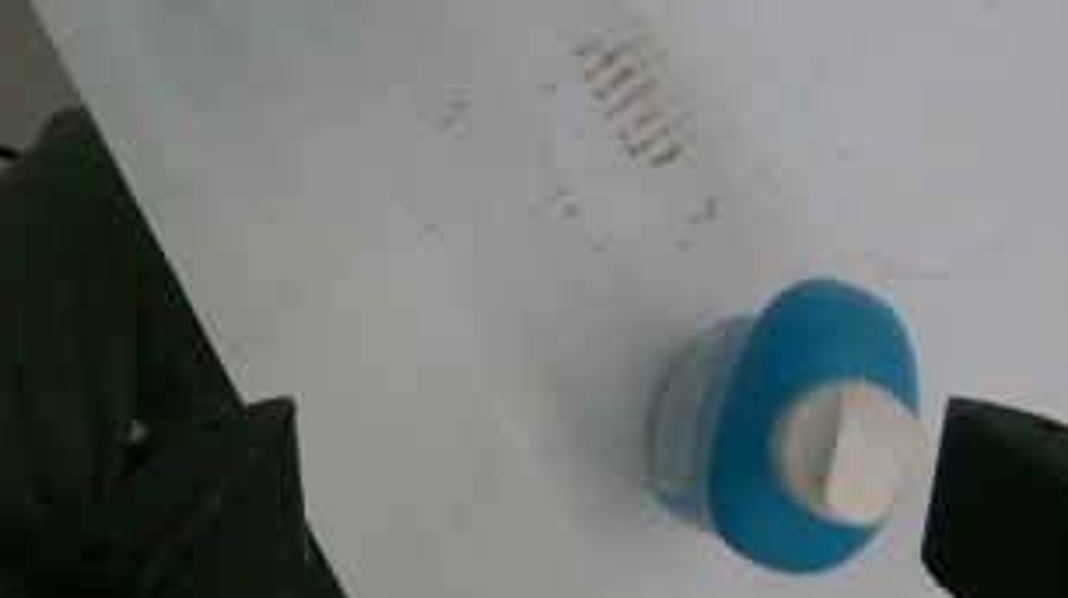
open gripper how much for the white cap?
About 31 mm
If I drew a straight line from the white cap seen at (849, 456) to the bottle seen at (789, 431), how long would it be?
About 15 mm
